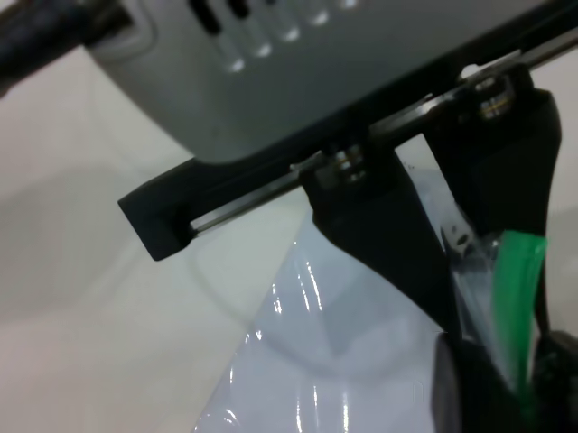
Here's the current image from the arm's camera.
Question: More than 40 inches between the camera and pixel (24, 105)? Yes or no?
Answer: no

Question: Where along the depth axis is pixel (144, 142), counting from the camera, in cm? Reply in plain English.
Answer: In this image, the depth of pixel (144, 142) is roughly 35.8 centimetres.

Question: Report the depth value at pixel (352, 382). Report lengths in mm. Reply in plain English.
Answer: In camera coordinates, pixel (352, 382) has a depth of 246 millimetres.

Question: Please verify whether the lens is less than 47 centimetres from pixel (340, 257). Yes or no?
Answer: yes

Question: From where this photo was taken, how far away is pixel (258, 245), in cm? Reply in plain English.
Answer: From where the picture was taken, pixel (258, 245) is about 29.3 centimetres away.

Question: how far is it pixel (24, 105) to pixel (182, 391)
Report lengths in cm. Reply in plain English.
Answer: From pixel (24, 105) to pixel (182, 391) it is 27.0 centimetres.

